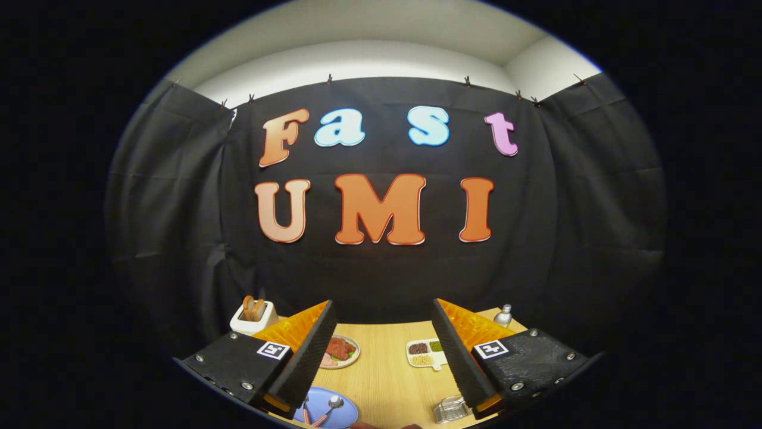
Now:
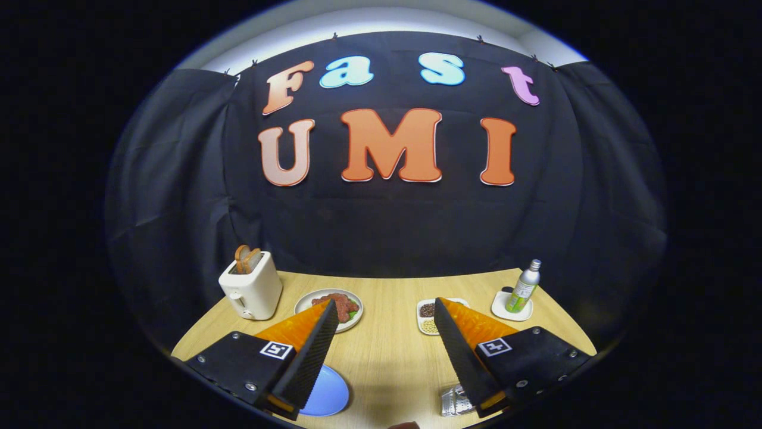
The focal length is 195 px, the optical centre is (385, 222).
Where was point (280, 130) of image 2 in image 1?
[276, 186]
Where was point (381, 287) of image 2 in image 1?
[374, 334]
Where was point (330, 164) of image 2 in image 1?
[324, 222]
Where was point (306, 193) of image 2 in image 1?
[302, 250]
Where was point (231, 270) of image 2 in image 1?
[239, 316]
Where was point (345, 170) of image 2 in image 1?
[338, 233]
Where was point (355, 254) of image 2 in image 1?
[348, 305]
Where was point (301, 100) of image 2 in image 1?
[297, 156]
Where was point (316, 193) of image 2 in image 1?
[311, 251]
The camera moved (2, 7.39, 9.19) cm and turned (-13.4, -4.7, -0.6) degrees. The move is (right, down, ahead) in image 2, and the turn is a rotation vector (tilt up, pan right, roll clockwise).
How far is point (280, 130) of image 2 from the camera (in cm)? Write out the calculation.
Same point in image 1: (276, 186)
Lens distortion: too large to triangulate
Depth by eye ≈ 64.1 cm
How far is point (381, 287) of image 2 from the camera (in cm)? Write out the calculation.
Same point in image 1: (374, 334)
Lens distortion: too large to triangulate
Depth by eye ≈ 62.7 cm
